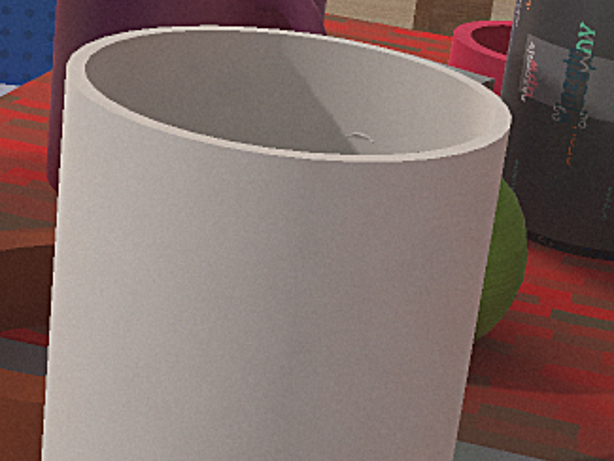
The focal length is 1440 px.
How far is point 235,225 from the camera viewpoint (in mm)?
222

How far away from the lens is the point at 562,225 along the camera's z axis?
489mm

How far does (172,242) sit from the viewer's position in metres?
0.226

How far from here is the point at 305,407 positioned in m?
0.234

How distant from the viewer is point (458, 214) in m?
0.234

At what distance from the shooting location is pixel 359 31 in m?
0.761

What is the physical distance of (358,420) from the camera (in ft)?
0.780

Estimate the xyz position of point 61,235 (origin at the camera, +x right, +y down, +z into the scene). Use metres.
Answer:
(-0.041, 0.001, 0.249)

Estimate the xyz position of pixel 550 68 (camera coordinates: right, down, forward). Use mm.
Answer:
(82, -54, 477)

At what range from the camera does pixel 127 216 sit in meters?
0.230

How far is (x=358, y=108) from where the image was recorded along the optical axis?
288 millimetres
